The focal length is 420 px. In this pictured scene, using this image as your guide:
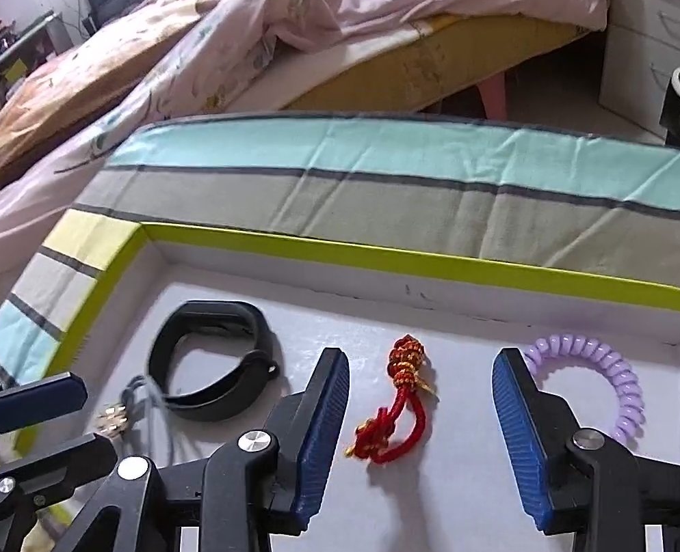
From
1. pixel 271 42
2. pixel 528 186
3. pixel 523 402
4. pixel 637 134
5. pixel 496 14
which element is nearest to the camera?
pixel 523 402

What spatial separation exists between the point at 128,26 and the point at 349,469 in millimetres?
1629

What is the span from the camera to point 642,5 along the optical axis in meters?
0.643

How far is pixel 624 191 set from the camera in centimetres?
17.8

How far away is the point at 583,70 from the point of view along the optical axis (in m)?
1.051

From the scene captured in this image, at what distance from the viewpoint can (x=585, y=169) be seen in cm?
19.3

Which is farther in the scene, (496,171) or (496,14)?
(496,14)

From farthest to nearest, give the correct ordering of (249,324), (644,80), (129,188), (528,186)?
(644,80)
(129,188)
(528,186)
(249,324)

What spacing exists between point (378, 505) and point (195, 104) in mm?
588

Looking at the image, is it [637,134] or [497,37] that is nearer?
[497,37]

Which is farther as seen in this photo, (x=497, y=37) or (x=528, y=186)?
(x=497, y=37)

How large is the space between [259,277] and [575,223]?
15.8 cm

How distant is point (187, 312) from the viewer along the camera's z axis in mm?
192

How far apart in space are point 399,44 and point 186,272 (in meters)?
0.613

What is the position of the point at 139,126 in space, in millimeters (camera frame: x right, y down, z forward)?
(-296, -205, 530)

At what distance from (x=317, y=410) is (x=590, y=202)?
17.1 cm

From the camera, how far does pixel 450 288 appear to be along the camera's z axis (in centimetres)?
15.9

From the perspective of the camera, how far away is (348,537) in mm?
129

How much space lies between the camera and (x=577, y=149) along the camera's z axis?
0.201 m

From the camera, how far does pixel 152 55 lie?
699mm

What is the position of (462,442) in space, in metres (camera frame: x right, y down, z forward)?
(0.042, 0.060, 0.138)

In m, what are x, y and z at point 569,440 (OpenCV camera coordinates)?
(0.045, 0.034, 0.071)

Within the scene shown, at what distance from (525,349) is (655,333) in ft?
0.172
